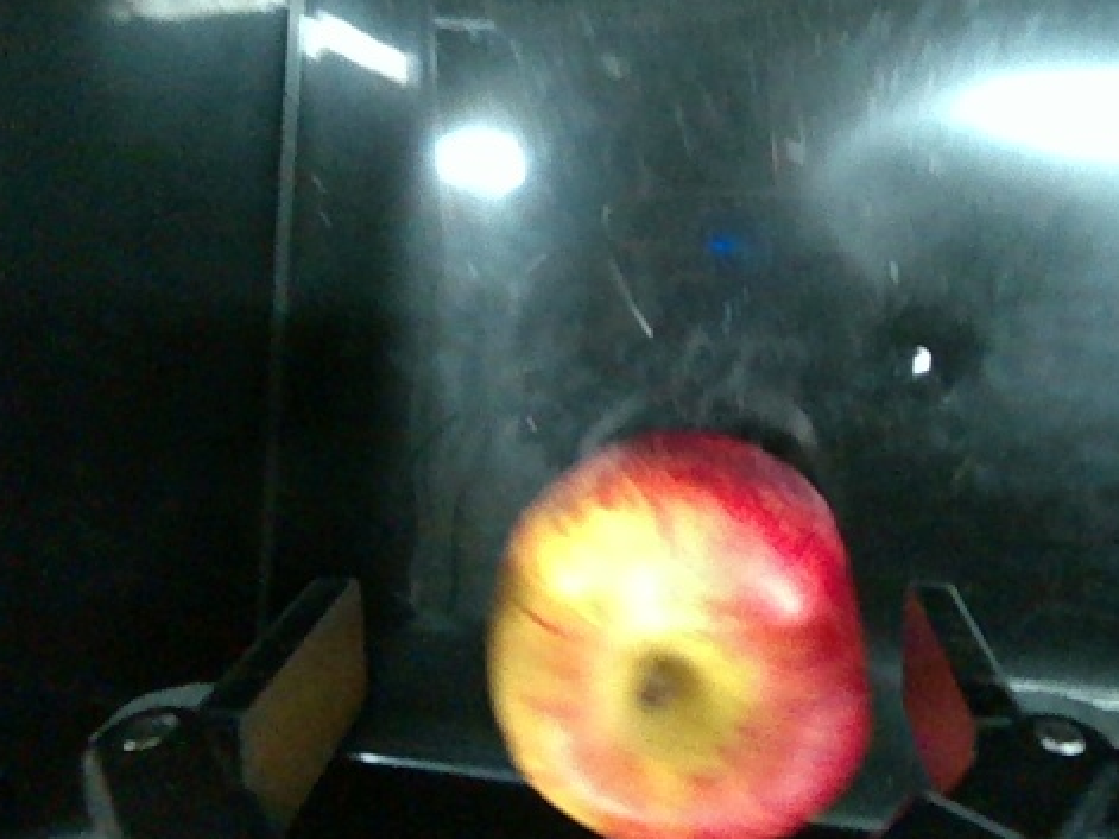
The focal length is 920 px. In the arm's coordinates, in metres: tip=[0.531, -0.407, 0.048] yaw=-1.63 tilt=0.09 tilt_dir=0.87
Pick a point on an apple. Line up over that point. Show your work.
Apple: pixel (678, 638)
Where the gripper would land: (634, 638)
Gap right in the image ≈ 0.010 m
Gap up in the image ≈ 0.009 m
Image right, in the arm's axes = (cos(yaw), sin(yaw)) = (cos(-1.63), sin(-1.63)) = (-0.059, -0.998)
Image up, in the arm's axes = (-sin(yaw), cos(yaw)) = (0.998, -0.059)
Move = gap right * image right + gap up * image up = 0.010 * (-0.059, -0.998) + 0.009 * (0.998, -0.059) = (0.008, -0.011) m
New position = tip + move = (0.531, -0.407) + (0.008, -0.011) = (0.539, -0.418) m
Distance to move = sqrt(0.008^2 + (-0.011)^2) = 0.014 m
Lined up to begin with (within 0.02 m)? 0.014 < 0.02, so yes
